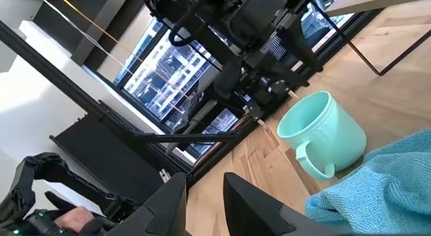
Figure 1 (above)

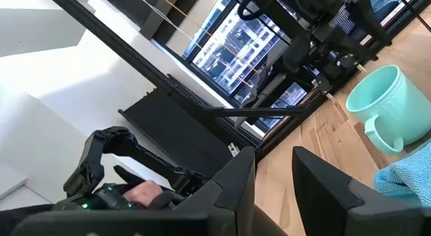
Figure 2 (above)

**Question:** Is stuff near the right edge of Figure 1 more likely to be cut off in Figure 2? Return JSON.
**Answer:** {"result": "yes"}

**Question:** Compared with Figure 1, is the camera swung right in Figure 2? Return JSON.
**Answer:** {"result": "no"}

